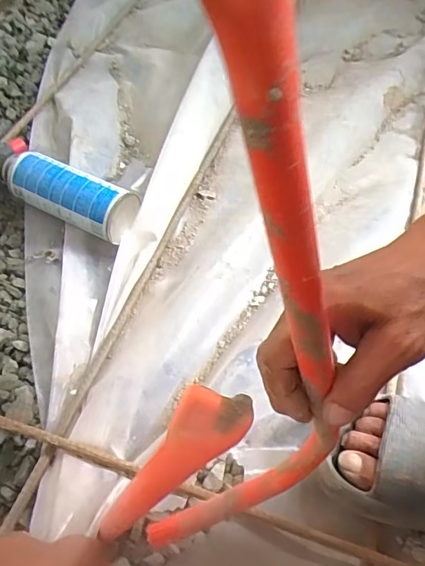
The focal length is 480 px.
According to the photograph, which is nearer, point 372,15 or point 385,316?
point 385,316

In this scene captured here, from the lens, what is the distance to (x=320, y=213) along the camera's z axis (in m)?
0.67

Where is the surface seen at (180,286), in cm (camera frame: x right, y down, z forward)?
(-3.8, 0.5, 57.2)

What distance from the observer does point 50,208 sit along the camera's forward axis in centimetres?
59.8

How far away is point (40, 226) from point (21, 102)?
29.1 cm

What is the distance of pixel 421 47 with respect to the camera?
3.136 ft

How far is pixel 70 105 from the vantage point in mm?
739

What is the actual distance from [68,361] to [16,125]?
0.42 meters

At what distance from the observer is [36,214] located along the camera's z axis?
24.26 inches

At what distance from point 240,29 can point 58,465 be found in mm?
426

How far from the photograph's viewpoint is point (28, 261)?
1.949 feet

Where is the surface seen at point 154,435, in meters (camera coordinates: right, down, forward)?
(-0.058, 0.153, 0.478)

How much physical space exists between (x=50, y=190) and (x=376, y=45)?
735 millimetres

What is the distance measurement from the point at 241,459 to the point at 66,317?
250 millimetres

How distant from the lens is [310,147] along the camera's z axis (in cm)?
73.7

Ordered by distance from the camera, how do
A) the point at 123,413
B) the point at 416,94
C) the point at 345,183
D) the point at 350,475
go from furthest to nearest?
the point at 416,94 → the point at 345,183 → the point at 123,413 → the point at 350,475

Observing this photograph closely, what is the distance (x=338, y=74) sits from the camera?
893mm

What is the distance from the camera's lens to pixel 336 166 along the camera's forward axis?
73.3cm

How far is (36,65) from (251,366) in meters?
0.65

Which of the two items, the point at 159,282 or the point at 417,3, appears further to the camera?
the point at 417,3

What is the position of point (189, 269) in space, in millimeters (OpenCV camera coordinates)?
(-29, -17, 586)

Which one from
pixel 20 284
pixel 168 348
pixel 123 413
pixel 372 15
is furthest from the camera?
pixel 372 15

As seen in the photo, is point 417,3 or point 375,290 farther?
point 417,3
